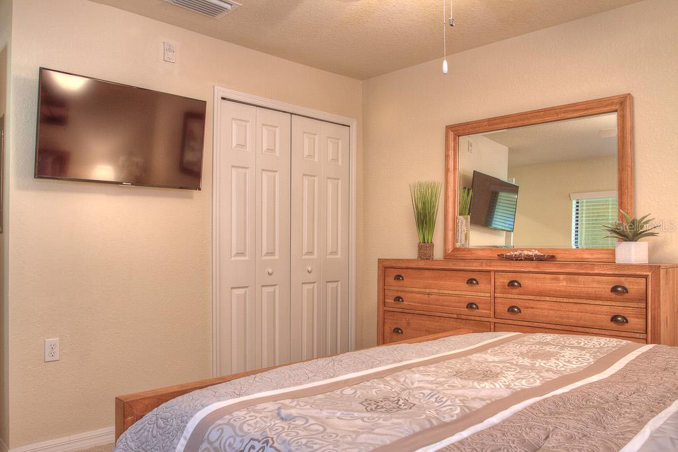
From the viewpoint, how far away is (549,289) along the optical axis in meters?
2.91

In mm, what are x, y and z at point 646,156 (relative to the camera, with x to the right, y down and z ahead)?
(1760, -398, 2953)

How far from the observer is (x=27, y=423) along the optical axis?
2.72 metres

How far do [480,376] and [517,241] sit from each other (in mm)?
2262

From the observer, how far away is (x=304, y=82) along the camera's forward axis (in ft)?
13.5

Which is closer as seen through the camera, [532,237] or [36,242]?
[36,242]

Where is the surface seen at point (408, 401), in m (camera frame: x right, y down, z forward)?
(0.16, 0.40, 1.18)

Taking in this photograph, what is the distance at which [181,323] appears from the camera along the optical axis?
3344 millimetres

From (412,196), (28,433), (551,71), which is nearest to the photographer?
(28,433)

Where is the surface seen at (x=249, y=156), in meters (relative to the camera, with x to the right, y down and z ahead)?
(-0.64, -0.50, 3.71)

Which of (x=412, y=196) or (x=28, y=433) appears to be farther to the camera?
(x=412, y=196)

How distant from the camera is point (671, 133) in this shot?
2.87 m

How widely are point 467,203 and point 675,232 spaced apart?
1.31 meters

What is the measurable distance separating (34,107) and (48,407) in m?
1.62

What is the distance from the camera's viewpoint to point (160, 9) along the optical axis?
3104mm

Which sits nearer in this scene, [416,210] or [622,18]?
[622,18]

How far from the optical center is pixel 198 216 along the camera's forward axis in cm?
344

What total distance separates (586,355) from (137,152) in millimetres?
2592

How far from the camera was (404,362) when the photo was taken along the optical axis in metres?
1.55

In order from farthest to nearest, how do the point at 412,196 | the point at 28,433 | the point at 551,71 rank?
the point at 412,196 > the point at 551,71 > the point at 28,433

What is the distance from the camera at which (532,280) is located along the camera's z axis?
298cm

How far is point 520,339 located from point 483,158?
2.01 meters

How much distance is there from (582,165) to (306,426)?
2779mm
